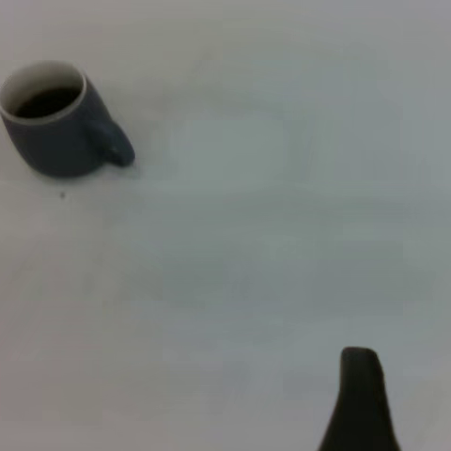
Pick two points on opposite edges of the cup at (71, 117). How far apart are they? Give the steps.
Real size ≈ 9.7 cm
Edges: (18, 153), (101, 99)
Apparent size = √((101 - 18)² + (153 - 99)²) = 99 px
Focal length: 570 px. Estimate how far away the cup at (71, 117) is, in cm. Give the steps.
Distance from the camera = focal length · real size / apparent size = 570 · 9.7 / 99 = 55.8 cm
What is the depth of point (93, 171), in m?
0.582
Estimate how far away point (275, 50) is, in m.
0.669
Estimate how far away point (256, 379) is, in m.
0.477
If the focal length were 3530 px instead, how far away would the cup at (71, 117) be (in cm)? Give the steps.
Distance from the camera = focal length · real size / apparent size = 3530 · 9.7 / 99 = 345.9 cm
